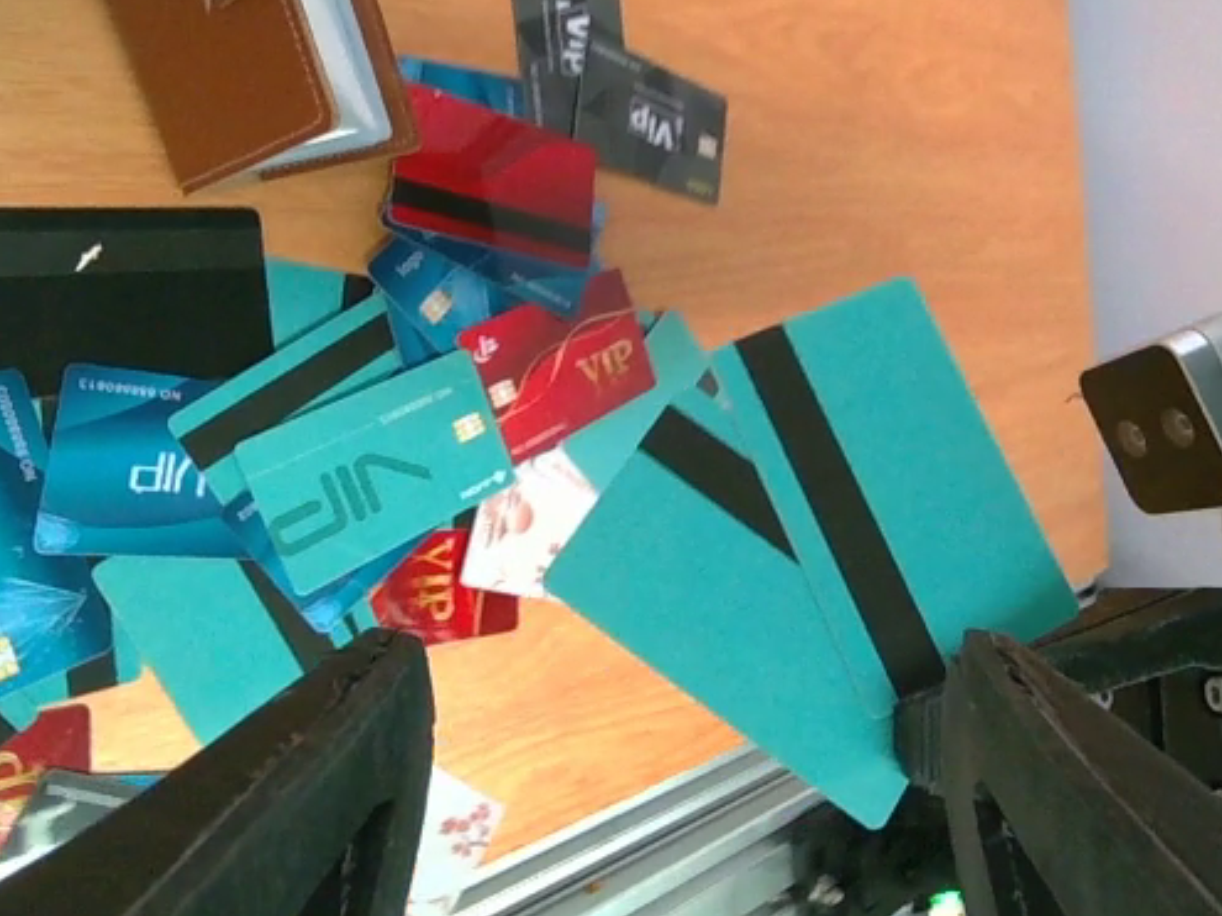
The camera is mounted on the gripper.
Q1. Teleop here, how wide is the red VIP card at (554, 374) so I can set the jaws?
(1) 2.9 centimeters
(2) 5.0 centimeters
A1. (2)

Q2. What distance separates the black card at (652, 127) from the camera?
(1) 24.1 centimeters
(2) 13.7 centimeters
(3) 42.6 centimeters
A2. (3)

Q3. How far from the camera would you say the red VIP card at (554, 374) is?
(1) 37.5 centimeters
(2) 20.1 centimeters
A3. (1)

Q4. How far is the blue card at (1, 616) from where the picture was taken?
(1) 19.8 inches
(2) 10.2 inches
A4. (2)

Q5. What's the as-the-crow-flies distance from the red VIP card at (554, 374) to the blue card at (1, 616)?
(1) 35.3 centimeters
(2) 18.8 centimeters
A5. (2)

